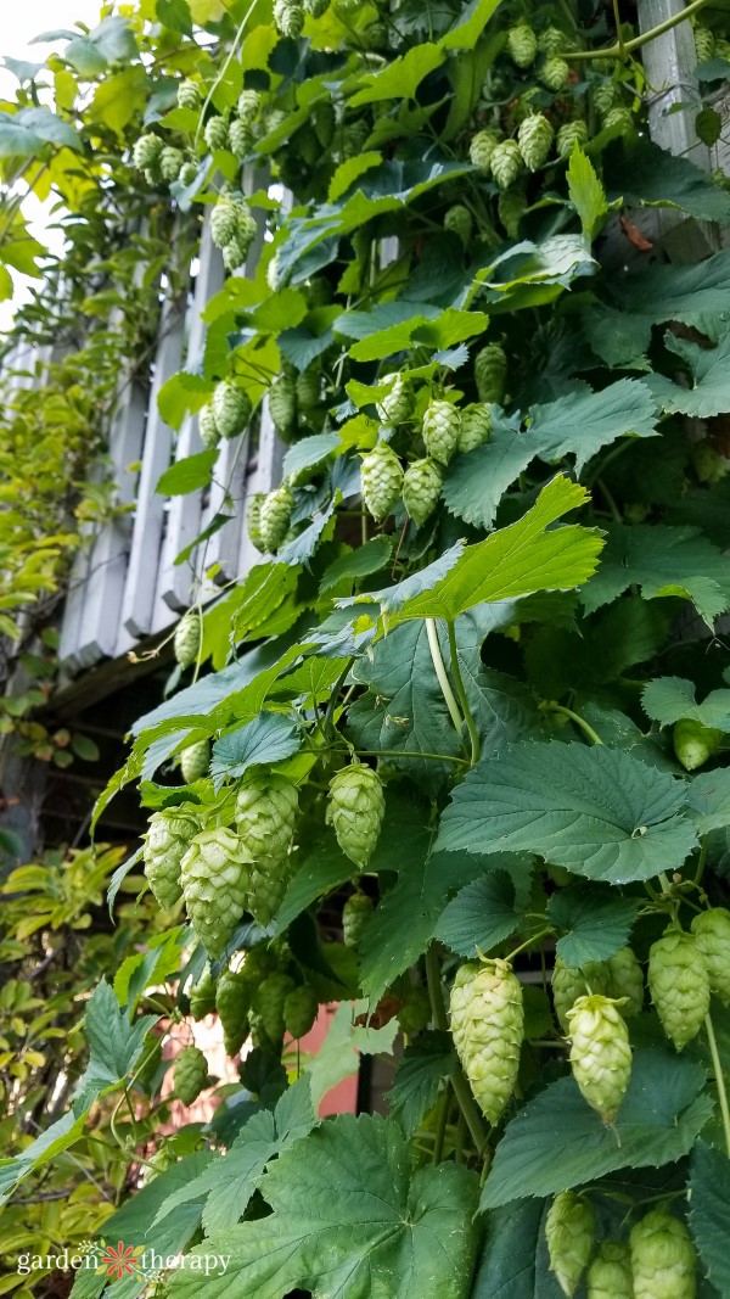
<question>Which of the hop cone at 487,1031 and the green stem at 462,693 is at the greater distance from the camera?</question>
<answer>the green stem</answer>
<question>Which of these two is further from the camera: the spot at 717,490, the large green leaf at 572,812?</question>
<answer>the spot at 717,490</answer>
<question>Which would the camera see as farther away: the spot at 619,588 or the spot at 471,818?</question>
<answer>the spot at 619,588</answer>
<question>what is distance between the green stem at 462,693 and the large green leaf at 572,812
Answer in inches.</question>
<answer>about 3.8 inches</answer>
<question>Tell me how far it is between the spot at 717,490 and the hop cone at 487,1031. Answer in inches.</question>
<answer>about 14.5 inches</answer>
<question>Would you say the spot at 608,856 lies more than 30 inches from where the camera is?</question>
<answer>no</answer>
